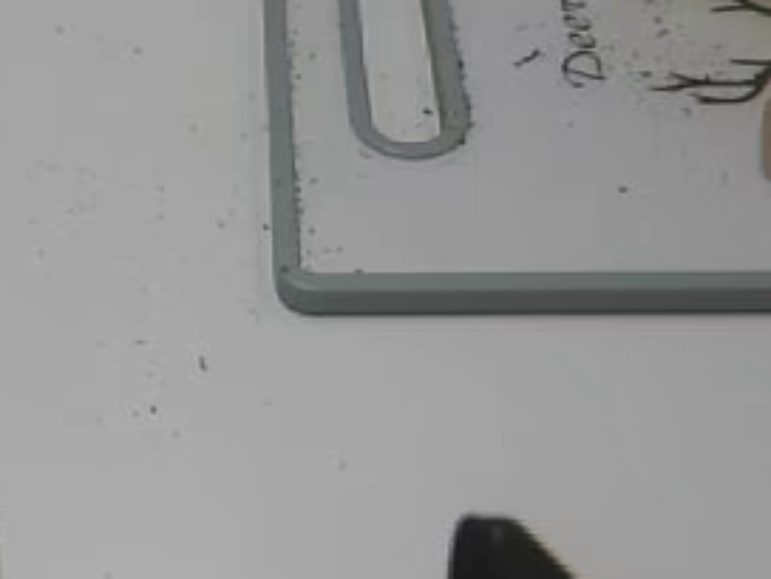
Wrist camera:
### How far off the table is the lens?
343 mm

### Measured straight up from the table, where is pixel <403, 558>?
0 mm

